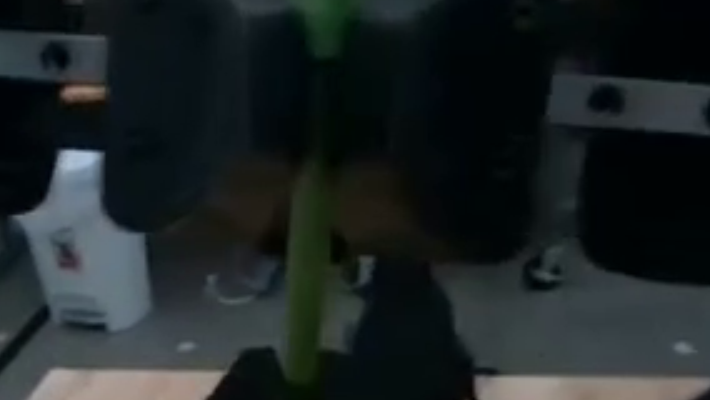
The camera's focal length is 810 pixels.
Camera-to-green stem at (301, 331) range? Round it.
0.1 m
